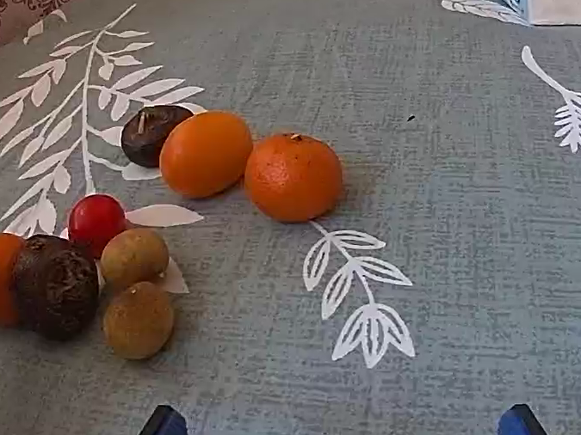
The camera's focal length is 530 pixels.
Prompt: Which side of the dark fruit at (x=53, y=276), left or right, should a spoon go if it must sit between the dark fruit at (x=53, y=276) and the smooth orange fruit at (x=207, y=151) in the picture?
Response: right

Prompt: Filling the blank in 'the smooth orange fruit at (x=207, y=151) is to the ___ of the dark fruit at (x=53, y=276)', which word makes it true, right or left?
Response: right

